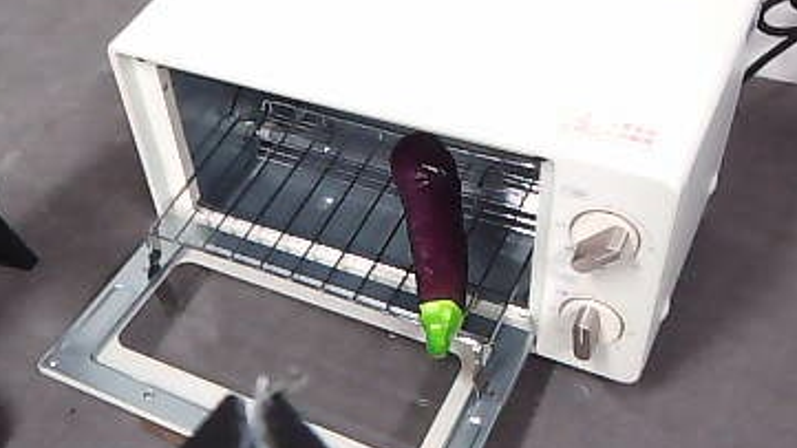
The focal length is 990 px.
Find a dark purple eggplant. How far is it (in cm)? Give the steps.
Location: (422, 164)
Edge pixels: (411, 248), (465, 237)
Apparent size = sqrt((465 - 411)^2 + (248 - 237)^2) = 55 px
Physical size ≈ 3.3 cm
Depth = focal length * physical size / apparent size = 990 * 3.3 / 55 = 59.4 cm
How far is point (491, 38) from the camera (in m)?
0.599
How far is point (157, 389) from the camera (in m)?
0.651
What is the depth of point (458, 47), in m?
0.598
